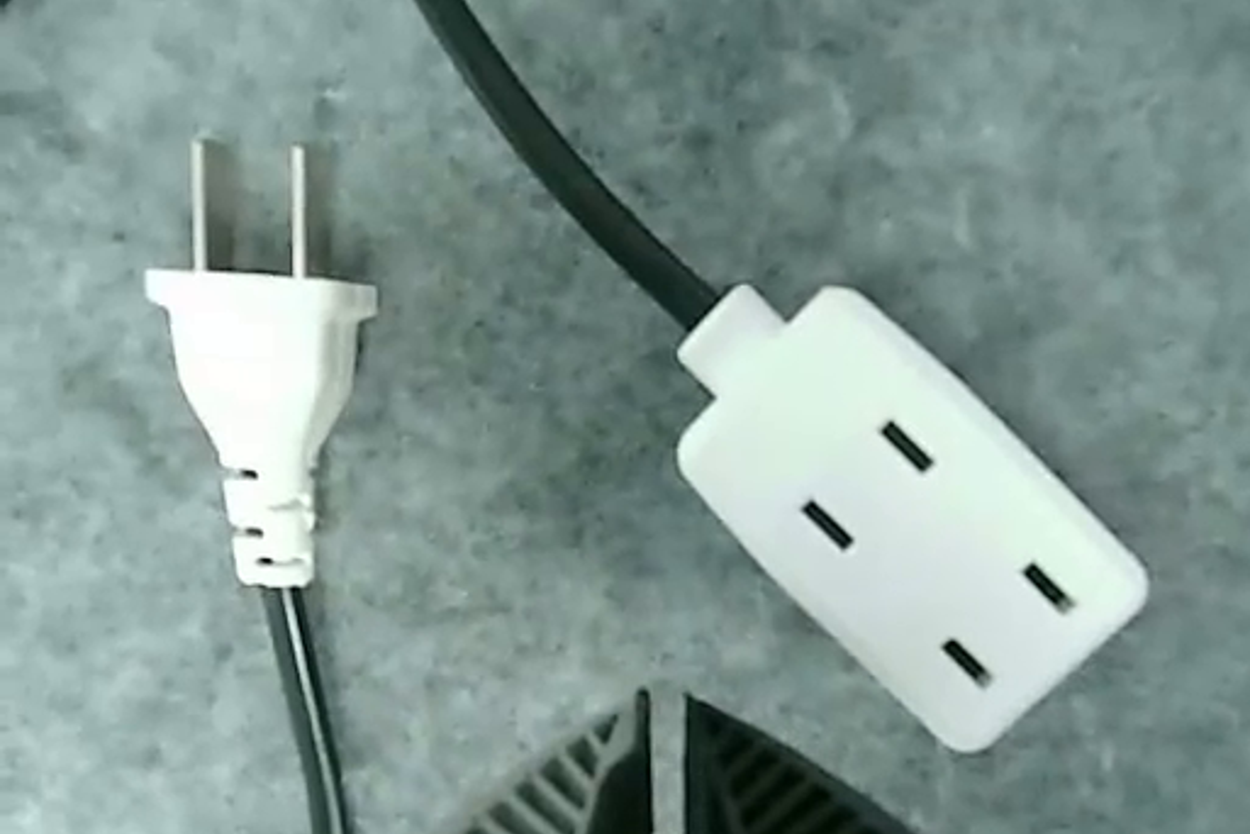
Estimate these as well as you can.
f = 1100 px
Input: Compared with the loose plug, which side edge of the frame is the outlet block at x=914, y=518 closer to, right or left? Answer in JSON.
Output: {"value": "right"}
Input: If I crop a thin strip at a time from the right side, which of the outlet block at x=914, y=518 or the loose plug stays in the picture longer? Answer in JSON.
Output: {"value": "the loose plug"}
